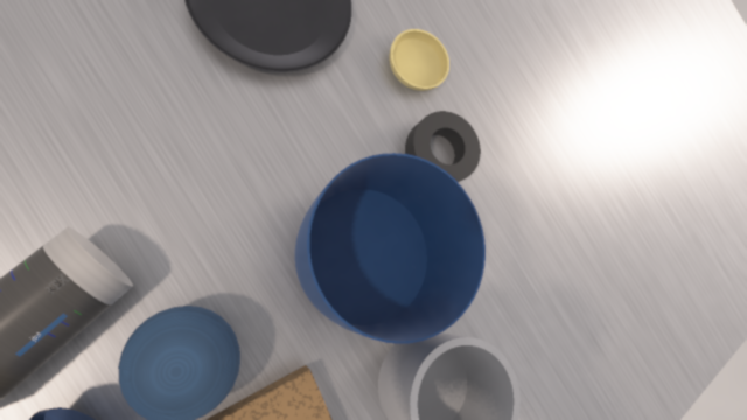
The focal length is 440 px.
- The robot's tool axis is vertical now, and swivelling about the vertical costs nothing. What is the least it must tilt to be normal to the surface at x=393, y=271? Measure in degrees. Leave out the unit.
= 0
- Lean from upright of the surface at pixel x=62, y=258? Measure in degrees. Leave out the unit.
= 73
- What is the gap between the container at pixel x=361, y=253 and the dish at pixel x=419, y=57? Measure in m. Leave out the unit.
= 0.09
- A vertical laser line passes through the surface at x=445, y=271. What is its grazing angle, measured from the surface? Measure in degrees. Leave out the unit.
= 4
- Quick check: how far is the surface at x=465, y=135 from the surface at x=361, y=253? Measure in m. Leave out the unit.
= 0.13
